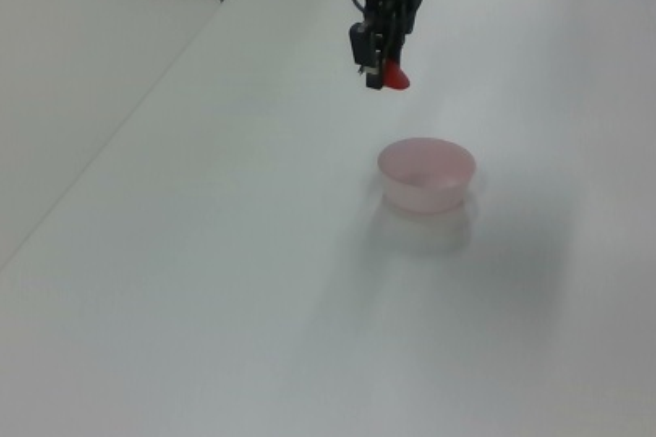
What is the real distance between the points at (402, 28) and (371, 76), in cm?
7.0
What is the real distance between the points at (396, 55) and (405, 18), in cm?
5.7
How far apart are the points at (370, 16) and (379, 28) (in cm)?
2.2
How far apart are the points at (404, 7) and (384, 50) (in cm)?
5.6
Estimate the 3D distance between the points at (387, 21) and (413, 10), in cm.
7.5
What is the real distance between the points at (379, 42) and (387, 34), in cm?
1.5
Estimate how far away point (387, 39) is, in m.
1.187
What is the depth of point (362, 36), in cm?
115.9
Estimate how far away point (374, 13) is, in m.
1.165
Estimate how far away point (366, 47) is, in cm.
116.9
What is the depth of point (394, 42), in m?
1.244
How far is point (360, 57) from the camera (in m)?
1.196
